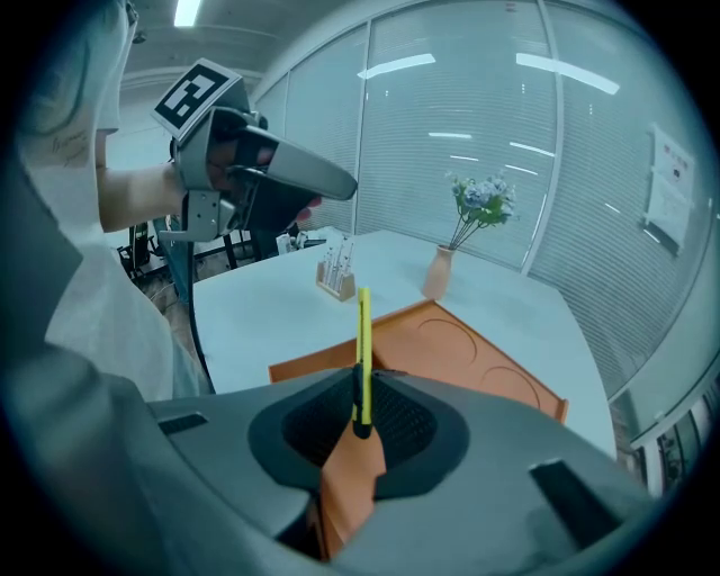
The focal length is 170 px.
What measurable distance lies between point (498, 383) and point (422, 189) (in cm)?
97.2

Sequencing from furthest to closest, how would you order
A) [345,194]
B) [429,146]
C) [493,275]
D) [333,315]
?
[429,146]
[493,275]
[333,315]
[345,194]

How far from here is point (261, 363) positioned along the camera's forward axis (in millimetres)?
233

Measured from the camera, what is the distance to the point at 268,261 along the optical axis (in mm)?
558

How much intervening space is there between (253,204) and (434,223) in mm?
926

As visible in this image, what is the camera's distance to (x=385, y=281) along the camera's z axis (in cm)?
48.6

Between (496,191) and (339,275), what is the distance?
0.368 meters

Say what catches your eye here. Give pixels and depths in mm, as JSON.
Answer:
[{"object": "knife", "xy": [362, 343], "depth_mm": 117}, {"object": "box", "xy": [473, 366], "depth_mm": 167}]

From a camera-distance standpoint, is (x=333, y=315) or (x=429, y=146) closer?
(x=333, y=315)

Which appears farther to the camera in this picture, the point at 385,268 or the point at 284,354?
the point at 385,268

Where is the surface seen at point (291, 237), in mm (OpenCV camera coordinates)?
(-565, -386, 1316)

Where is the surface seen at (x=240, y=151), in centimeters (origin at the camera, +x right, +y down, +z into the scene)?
(-9.3, -10.4, 9.5)

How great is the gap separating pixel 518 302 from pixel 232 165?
693 millimetres

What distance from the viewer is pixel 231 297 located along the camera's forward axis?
36.9 cm

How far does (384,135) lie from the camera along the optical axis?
2.810 feet

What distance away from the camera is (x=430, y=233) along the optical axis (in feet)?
2.968

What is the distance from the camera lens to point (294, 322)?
322 mm

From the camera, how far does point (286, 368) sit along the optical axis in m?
0.181
